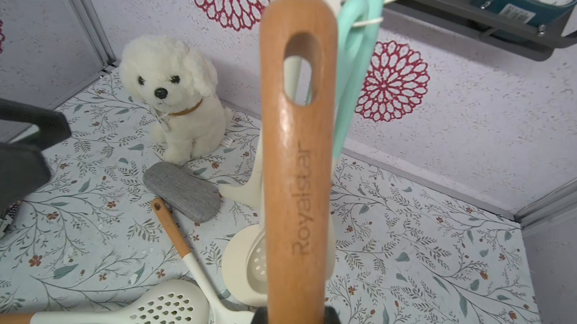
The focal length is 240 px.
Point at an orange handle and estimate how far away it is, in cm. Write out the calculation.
Position in the image: (160, 209)
Opposite edges: (154, 198), (185, 255)
Size in pixels = sqrt((185 - 154)^2 + (255 - 198)^2) = 65 px
Real size ≈ 12.0 cm
Distance from the camera = focal length * real size / size in pixels = 240 * 12.0 / 65 = 44.3 cm
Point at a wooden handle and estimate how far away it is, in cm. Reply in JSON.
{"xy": [299, 22], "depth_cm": 5.8}
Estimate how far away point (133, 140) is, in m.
0.542
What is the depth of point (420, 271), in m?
0.482
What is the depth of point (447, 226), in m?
0.545
